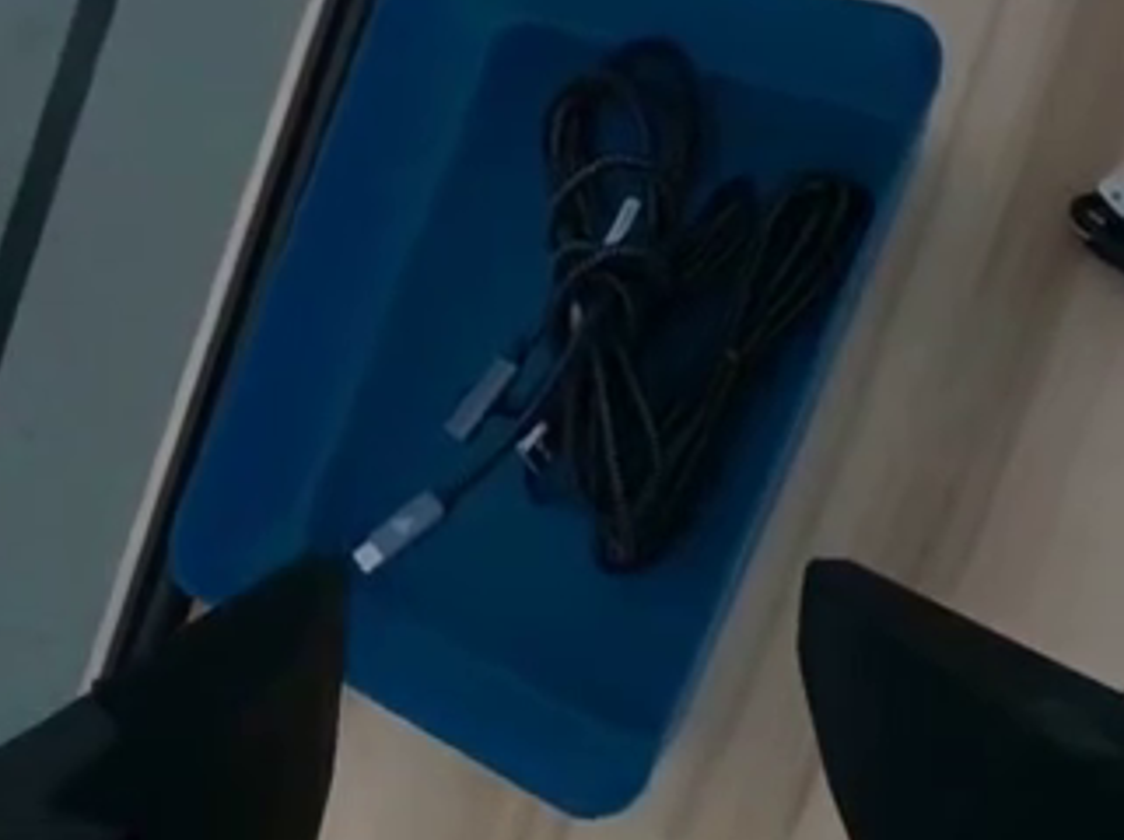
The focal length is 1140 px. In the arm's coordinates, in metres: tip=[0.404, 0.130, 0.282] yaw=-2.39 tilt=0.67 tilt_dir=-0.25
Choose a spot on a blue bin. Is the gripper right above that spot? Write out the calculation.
Blue bin: at (411, 239)
Going straight down, the gripper lands at: (877, 642)
Offset right in the picture ≈ -0.163 m
Offset up in the picture ≈ 0.158 m
Picture right, in the arm's axes = (cos(yaw), sin(yaw)) = (cos(-2.39), sin(-2.39)) = (-0.731, -0.683)
Picture up, in the arm's axes = (-sin(yaw), cos(yaw)) = (0.683, -0.731)
Move = offset right · picture right + offset up · picture up = -0.163 · (-0.731, -0.683) + 0.158 · (0.683, -0.731) = (0.227, -0.004) m
Goal = tip + move = (0.404, 0.130) + (0.227, -0.004) = (0.631, 0.126) m
Length of the move = √(0.227² + (-0.004)²) = 0.227 m
Lined up (within 0.02 m)? 0.227 ≥ 0.02, so no
